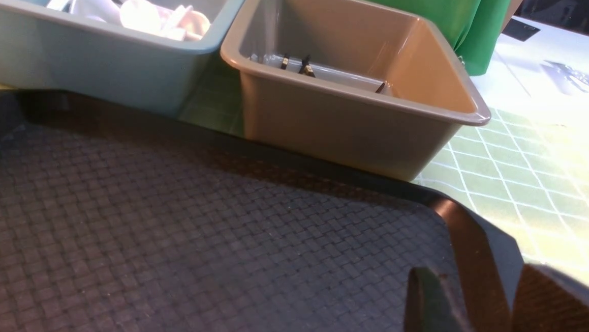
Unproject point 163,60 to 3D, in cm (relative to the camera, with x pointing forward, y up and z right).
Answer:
(36.2, 8.0, -10.0)

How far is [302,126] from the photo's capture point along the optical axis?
0.374 meters

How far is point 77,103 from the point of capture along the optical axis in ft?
1.283

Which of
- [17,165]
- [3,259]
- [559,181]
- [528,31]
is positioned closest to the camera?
[3,259]

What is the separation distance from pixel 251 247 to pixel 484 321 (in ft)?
0.502

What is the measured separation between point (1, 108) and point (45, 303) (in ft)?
0.625

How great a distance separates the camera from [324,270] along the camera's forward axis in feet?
0.993

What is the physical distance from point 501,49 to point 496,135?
0.363m

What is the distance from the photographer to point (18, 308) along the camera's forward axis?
9.71 inches

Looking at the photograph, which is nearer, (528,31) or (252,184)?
(252,184)

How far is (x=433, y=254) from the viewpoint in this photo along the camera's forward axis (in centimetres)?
33.3

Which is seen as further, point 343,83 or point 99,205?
point 343,83

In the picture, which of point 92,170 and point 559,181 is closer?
point 92,170

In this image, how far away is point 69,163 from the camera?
0.351 metres

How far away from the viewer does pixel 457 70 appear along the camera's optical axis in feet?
1.356

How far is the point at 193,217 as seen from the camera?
0.324 metres

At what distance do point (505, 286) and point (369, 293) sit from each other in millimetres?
82

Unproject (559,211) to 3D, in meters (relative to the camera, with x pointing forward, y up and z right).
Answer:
(0.414, -0.041, 0.242)

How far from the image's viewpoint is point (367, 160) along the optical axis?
1.293 feet

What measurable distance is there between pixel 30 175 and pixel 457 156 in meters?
0.383

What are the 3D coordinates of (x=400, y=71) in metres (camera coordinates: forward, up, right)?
(0.571, 0.117, 0.132)

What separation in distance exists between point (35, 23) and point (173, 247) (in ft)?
0.649

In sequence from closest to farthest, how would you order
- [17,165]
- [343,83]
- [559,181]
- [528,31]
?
[17,165], [559,181], [343,83], [528,31]
